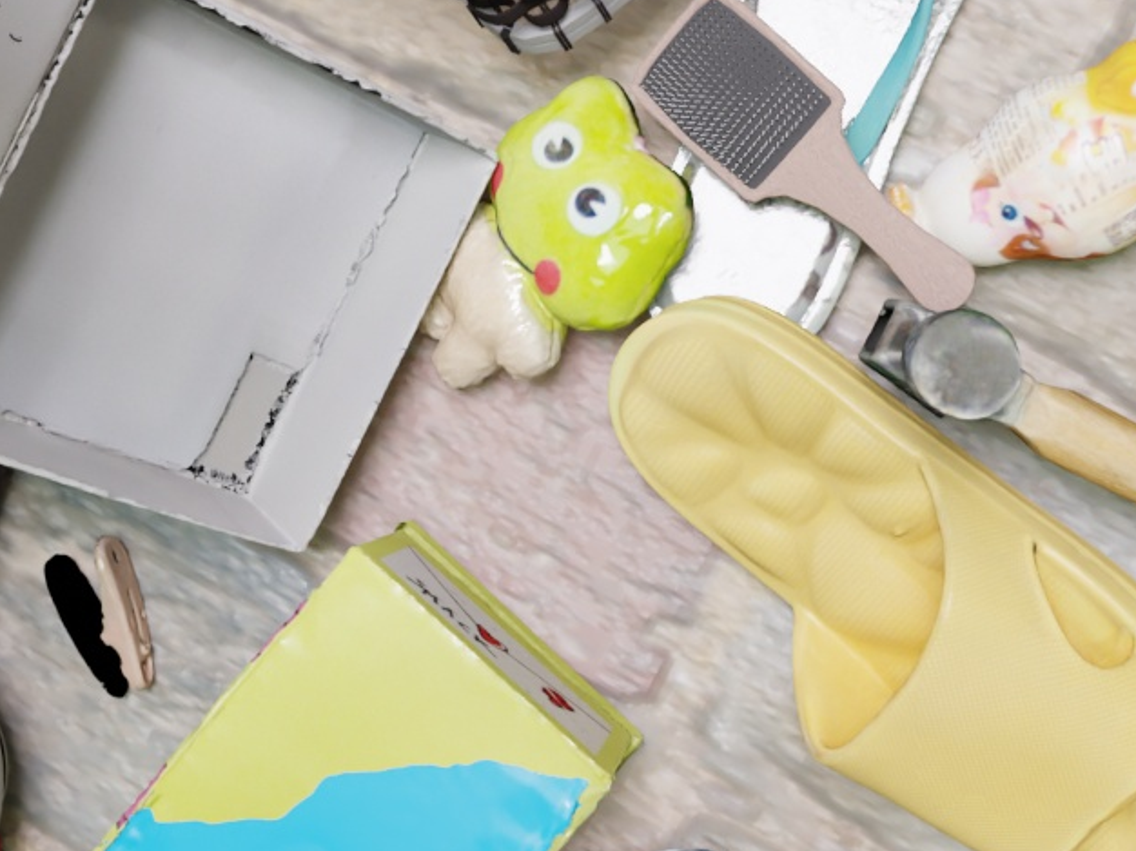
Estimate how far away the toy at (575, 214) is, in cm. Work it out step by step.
Endpoints: (432, 358), (689, 190)
Actual size ≈ 10.9 cm
Size in the image = √((689 - 432)² + (358 - 190)²) = 307 px
Focal length ≈ 1670 px
Depth = focal length · actual size / size in the image = 1670 · 10.9 / 307 = 59.3 cm
